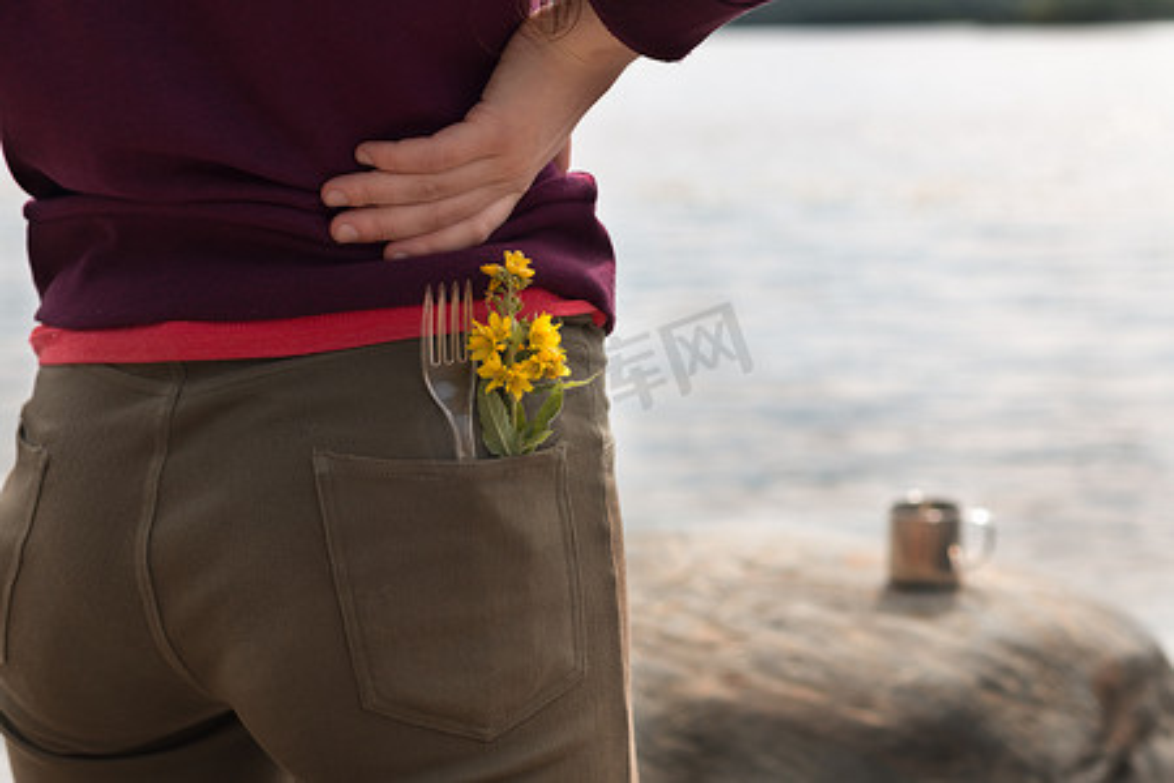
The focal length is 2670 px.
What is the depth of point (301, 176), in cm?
138.2
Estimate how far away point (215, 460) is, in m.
1.369
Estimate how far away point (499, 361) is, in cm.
137.1
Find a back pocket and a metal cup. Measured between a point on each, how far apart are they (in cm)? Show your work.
Back pocket: pixel (455, 585), depth ≈ 135.0 cm
Metal cup: pixel (935, 541), depth ≈ 334.7 cm
Difference in the image plane ≈ 51.1 cm
Depth difference = 334.7 − 135.0 = 199.7 cm
Total distance = √(difference in the image plane² + depth difference²) = √(51.1² + 199.7²) = 206.1 cm
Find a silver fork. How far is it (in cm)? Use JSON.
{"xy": [450, 361], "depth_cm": 137.1}
